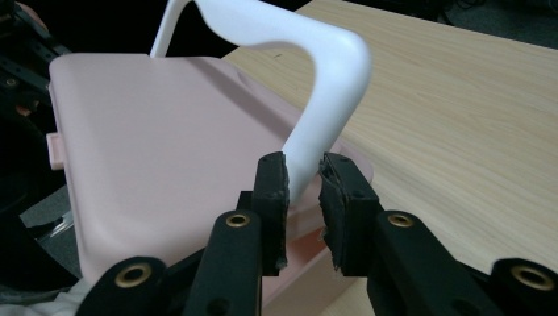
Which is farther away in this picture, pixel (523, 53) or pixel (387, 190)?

pixel (523, 53)

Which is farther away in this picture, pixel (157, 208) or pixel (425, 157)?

pixel (425, 157)

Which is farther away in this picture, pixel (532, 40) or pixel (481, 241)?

pixel (532, 40)

